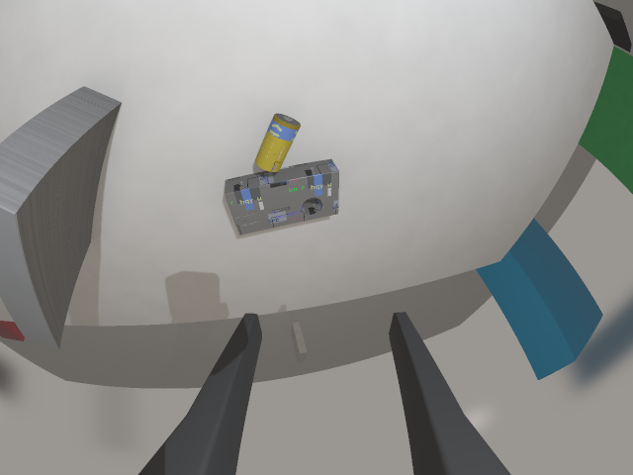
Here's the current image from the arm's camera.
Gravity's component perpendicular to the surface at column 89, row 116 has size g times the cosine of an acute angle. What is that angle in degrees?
90 degrees
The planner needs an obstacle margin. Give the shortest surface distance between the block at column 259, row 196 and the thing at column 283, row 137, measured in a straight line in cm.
0.8 cm
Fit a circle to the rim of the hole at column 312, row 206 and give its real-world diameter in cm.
2.4 cm
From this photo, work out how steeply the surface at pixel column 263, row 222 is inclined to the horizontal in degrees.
0 degrees
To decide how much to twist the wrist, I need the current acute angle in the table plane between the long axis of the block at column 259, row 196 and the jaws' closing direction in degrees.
1 degree
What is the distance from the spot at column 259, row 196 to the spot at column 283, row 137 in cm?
6.6 cm
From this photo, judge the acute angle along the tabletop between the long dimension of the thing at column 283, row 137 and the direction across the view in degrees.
63 degrees
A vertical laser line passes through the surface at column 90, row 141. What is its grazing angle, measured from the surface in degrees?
0 degrees
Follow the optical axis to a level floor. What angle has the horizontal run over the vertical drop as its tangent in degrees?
49 degrees
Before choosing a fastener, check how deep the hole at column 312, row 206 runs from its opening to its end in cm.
2.0 cm
